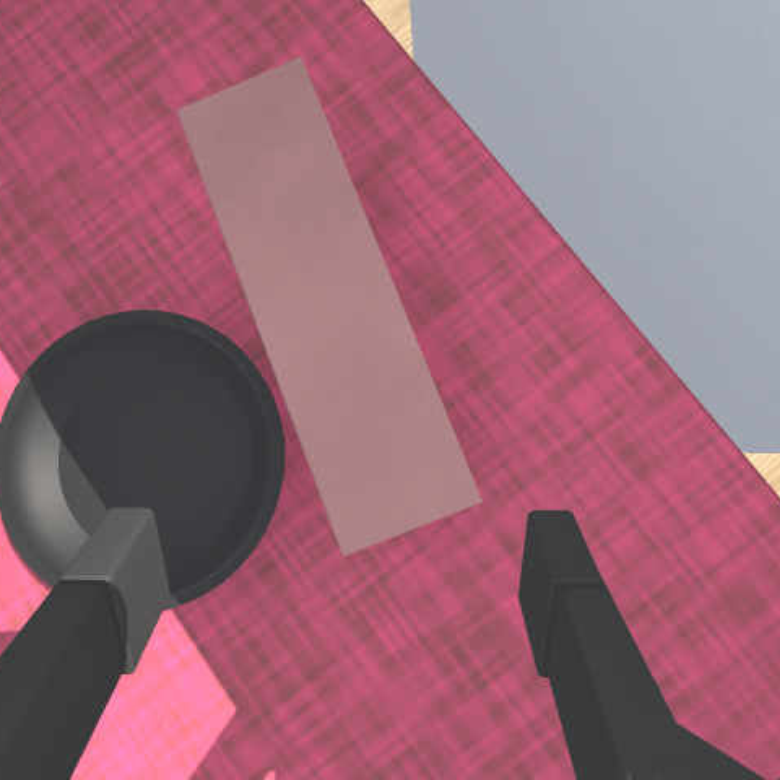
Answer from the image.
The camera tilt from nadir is 7 deg.
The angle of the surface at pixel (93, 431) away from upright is 90 deg.
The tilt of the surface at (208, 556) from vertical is 52 deg.
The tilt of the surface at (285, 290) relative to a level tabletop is 0 deg.
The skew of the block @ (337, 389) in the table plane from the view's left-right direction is 68 deg.
